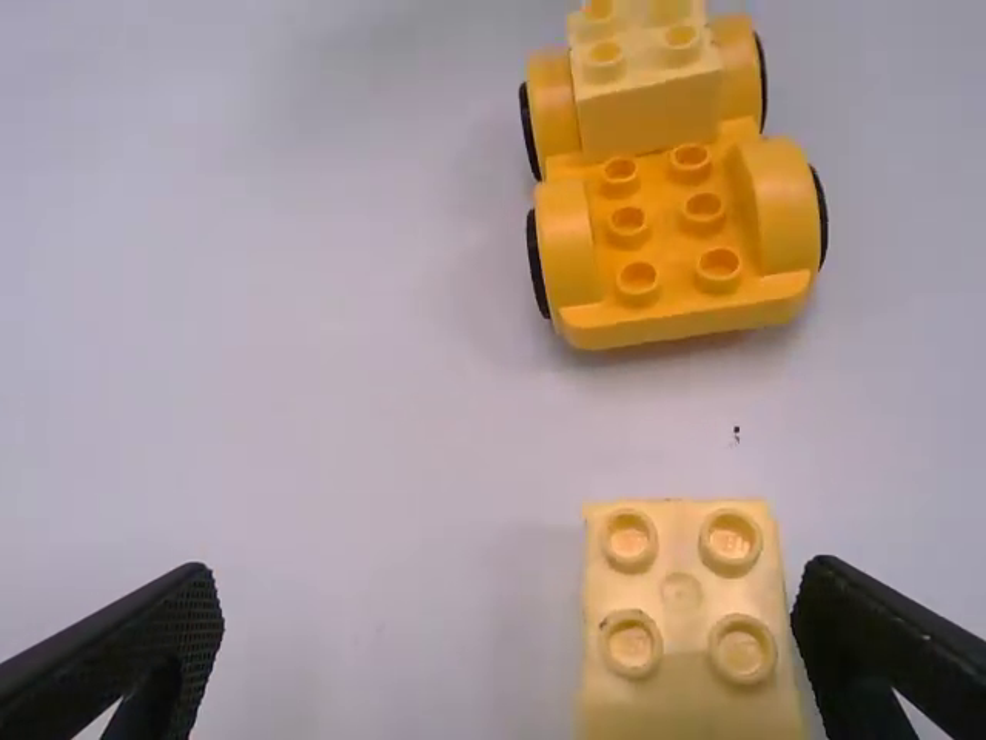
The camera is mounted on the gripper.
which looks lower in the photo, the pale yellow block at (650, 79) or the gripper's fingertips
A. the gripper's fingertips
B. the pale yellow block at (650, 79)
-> A
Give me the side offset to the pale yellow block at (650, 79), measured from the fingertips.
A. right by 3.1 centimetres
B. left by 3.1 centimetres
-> A
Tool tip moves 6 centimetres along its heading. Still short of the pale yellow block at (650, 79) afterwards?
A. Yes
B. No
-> A
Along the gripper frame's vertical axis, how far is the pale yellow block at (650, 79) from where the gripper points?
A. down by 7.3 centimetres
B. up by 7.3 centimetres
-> B
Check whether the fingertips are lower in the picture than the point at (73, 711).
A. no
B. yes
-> A
